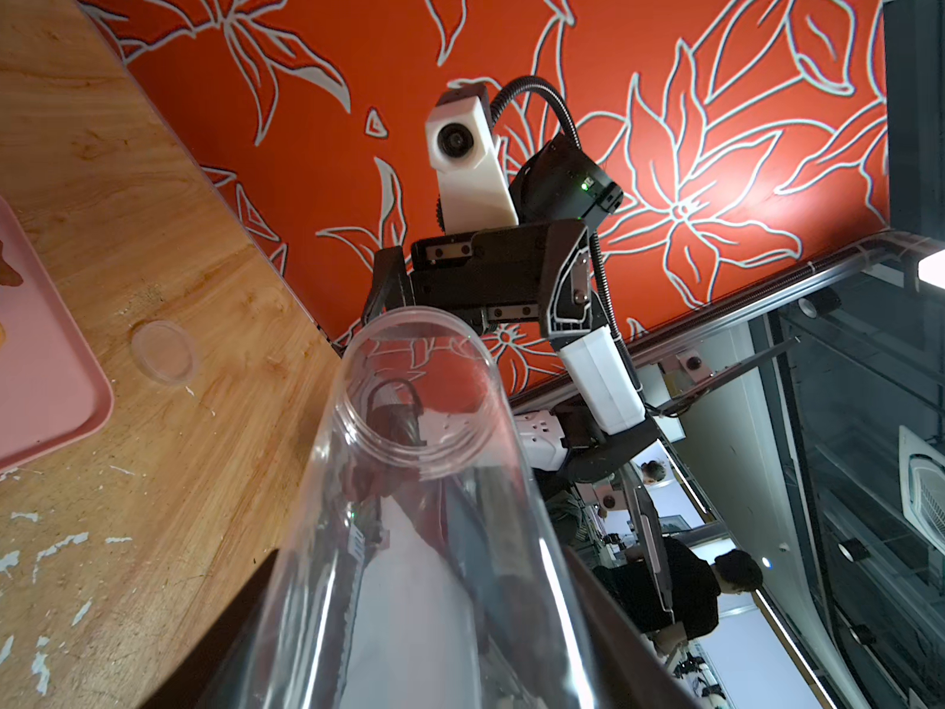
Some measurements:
the pink tray at (43, 377) left or right of hand: left
the pink tray at (43, 377) distance from lens: 30.7 cm
